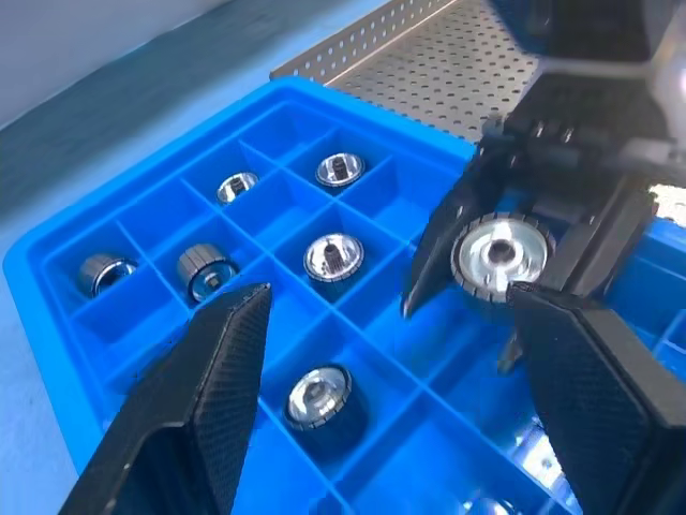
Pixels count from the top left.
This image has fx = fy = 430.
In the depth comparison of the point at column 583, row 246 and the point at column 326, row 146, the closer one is the point at column 583, row 246.
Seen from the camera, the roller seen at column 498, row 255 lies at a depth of 15.2 centimeters.
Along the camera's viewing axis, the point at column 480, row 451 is 16.1 centimeters out.
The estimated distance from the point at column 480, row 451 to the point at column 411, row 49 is 40.9 centimeters.
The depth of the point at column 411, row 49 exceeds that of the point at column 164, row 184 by 14.9 centimeters.
